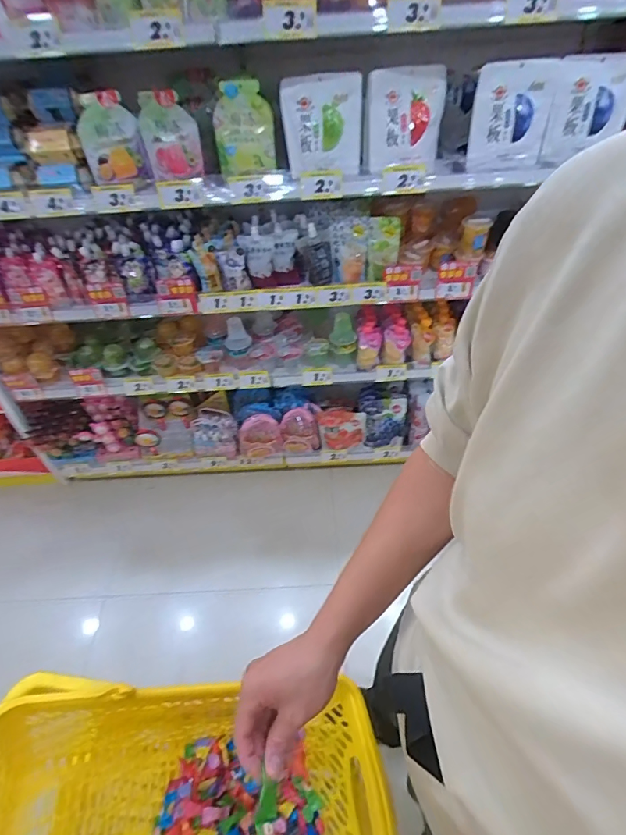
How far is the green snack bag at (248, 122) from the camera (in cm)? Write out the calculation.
Edges: (237, 78), (251, 176)
Actual span ≈ 22.9 cm
Apparent span = √((251 − 237)² + (176 − 78)²) = 99 px
Focal length ≈ 440 px
Distance = focal length × actual span / apparent span = 440 × 22.9 / 99 = 101.8 cm
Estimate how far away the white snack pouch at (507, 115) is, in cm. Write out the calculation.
Edges: (521, 59), (501, 168)
Actual span ≈ 25.3 cm
Apparent span = √((521 − 501)² + (168 − 59)²) = 111 px
Distance = focal length × actual span / apparent span = 440 × 25.3 / 111 = 100.3 cm
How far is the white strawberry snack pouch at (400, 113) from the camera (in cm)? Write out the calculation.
Edges: (429, 64), (429, 173)
Actual span ≈ 25.1 cm
Apparent span = 173 − 64 = 109 px
Distance = focal length × actual span / apparent span = 440 × 25.1 / 109 = 101.3 cm
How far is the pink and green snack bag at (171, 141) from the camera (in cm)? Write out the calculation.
Edges: (162, 89), (177, 180)
Actual span ≈ 21.2 cm
Apparent span = √((177 − 162)² + (180 − 89)²) = 92 px
Distance = focal length × actual span / apparent span = 440 × 21.2 / 92 = 101.4 cm
